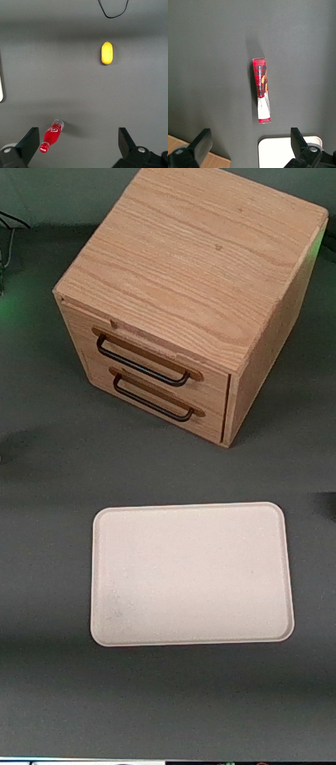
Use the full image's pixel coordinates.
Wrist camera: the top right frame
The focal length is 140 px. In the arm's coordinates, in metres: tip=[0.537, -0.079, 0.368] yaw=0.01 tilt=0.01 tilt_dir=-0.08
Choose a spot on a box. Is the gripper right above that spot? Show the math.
Box: at (262, 91)
Where the gripper would land: (255, 83)
Offset right in the image ≈ 0.025 m
Offset up in the image ≈ -0.008 m
Image right, in the arm's axes = (cos(yaw), sin(yaw)) = (cos(0.01), sin(0.01)) = (1.000, 0.010)
Image up, in the arm's axes = (-sin(yaw), cos(yaw)) = (-0.010, 1.000)
Move = offset right * image right + offset up * image up = 0.025 * (1.000, 0.010) + (-0.008) * (-0.010, 1.000) = (0.025, -0.008) m
Goal = tip + move = (0.537, -0.079) + (0.025, -0.008) = (0.562, -0.087) m
Distance to move = sqrt(0.025^2 + (-0.008)^2) = 0.026 m
Lined up (within 0.02 m)? 0.026 >= 0.02, so no
